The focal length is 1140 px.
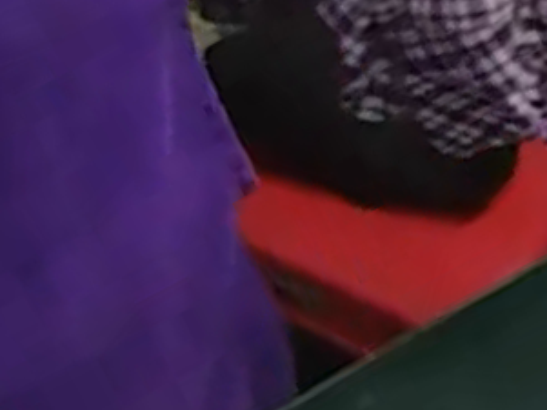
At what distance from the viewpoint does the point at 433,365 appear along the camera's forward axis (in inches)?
17.60

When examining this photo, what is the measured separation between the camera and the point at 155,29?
0.799 ft

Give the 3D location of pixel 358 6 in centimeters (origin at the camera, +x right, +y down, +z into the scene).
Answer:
(2.9, -6.8, 39.3)

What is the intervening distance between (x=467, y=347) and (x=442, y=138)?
0.296 ft

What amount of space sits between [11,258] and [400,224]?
61.2cm

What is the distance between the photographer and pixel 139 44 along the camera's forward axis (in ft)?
0.790

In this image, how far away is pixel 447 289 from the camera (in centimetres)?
80.7

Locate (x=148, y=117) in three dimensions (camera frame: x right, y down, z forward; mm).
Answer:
(-27, -19, 247)

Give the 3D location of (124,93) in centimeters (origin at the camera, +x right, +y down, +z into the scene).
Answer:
(-3.1, -2.3, 24.1)

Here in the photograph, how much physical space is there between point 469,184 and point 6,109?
653 mm

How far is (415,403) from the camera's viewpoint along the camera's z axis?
1.423ft

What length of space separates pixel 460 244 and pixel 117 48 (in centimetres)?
62.4

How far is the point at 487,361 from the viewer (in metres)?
0.447

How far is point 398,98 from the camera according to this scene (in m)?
0.427

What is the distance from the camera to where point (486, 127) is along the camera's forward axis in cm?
41.1

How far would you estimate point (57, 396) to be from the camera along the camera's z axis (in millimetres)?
257
